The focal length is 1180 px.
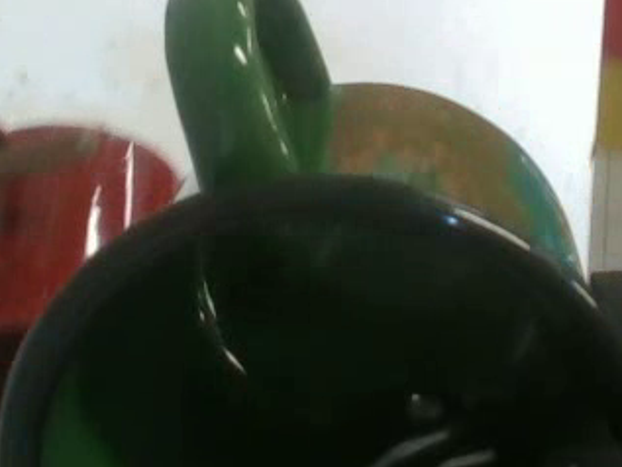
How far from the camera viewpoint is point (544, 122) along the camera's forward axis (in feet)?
1.99

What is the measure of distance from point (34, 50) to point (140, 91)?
56 mm

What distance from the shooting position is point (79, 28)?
1.959 feet

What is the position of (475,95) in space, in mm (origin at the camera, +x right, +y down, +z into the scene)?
(86, -72, 610)

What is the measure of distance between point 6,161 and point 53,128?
0.181 feet

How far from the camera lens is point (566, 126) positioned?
0.61 meters

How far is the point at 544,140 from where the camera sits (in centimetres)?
59.9

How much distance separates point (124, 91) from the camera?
579mm

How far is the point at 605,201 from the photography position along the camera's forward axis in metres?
1.27

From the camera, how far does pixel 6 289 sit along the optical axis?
1.211 feet

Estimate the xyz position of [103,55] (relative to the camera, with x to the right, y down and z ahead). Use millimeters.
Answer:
(-103, -88, 589)

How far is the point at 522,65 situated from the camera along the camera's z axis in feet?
2.05

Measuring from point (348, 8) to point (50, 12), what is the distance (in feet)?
0.51

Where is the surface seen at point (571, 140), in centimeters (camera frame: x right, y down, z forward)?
(13.4, -4.8, 60.2)

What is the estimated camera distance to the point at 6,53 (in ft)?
1.91

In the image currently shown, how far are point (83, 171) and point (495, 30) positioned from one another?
30.1cm

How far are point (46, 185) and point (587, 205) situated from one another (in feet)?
0.94
